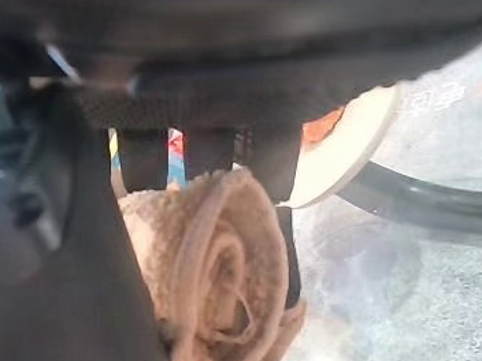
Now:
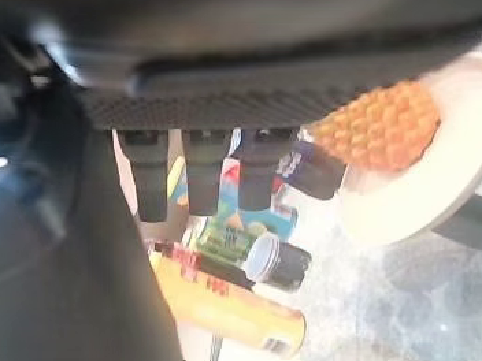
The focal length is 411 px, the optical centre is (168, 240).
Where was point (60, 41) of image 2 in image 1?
on the gripper
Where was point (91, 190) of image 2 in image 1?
on the gripper
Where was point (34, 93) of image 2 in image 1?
on the gripper
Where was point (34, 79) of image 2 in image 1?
on the gripper
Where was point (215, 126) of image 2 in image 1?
on the gripper
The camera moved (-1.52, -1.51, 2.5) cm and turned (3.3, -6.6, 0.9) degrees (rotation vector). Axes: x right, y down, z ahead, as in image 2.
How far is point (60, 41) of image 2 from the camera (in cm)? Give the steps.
Match in image 1: it moves with the camera, so can't triangulate
Depth ~ 4.8 cm
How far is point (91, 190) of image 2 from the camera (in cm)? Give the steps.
Match in image 1: it moves with the camera, so can't triangulate
Depth ~ 5.8 cm
